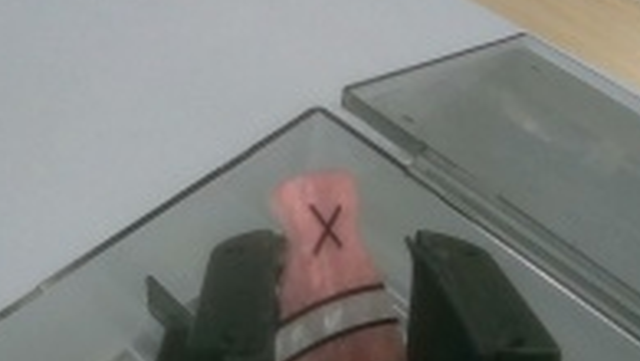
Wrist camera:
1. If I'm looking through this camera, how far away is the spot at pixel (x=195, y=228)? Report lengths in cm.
17.8 cm
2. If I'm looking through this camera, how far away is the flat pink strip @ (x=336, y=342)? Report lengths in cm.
9.8 cm
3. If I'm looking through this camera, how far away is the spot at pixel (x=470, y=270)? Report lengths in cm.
9.1 cm
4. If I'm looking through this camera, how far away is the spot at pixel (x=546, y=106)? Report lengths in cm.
26.7 cm
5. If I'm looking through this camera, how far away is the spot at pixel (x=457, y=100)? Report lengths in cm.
25.8 cm
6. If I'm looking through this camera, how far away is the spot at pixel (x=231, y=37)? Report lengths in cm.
28.6 cm
